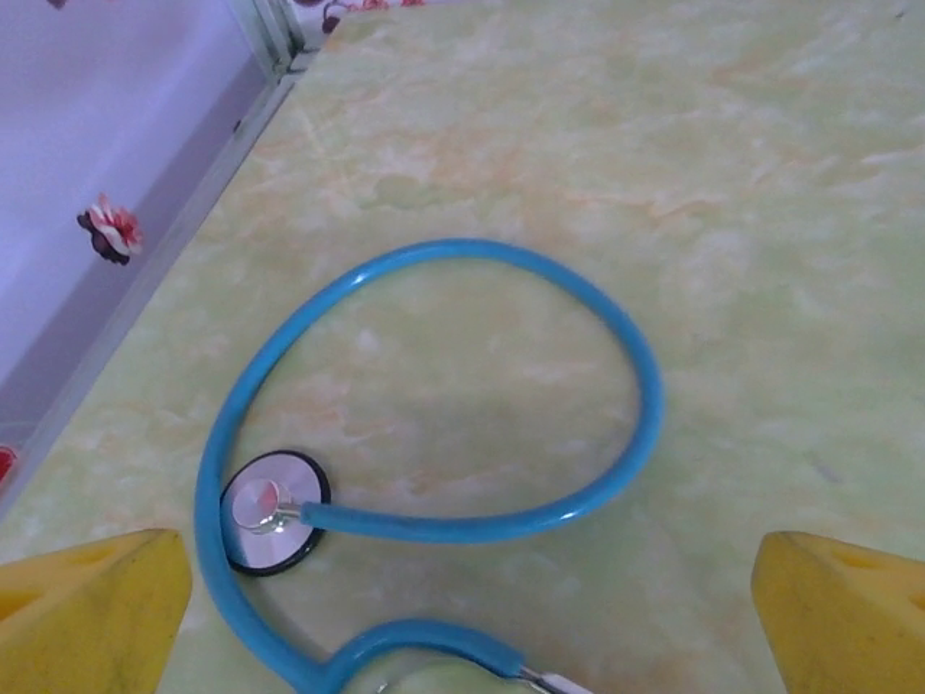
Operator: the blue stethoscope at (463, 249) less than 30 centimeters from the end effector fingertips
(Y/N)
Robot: Y
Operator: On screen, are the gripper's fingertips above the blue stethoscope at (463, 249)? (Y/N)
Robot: N
